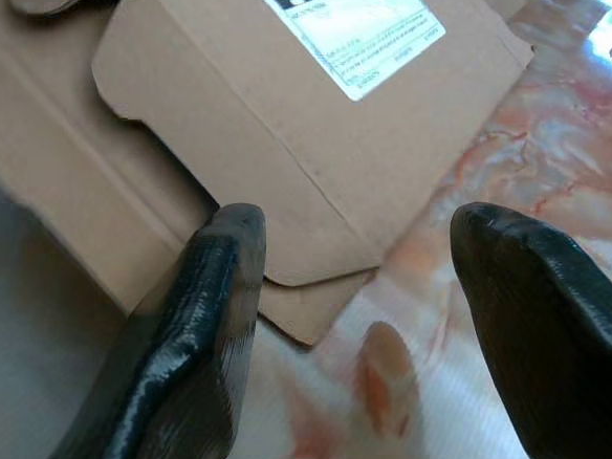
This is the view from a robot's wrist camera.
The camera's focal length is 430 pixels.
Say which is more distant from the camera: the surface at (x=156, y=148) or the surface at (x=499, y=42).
the surface at (x=499, y=42)

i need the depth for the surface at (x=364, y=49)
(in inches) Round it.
6 inches

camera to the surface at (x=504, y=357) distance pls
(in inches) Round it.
3 inches

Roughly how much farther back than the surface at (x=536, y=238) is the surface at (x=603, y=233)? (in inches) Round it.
4 inches

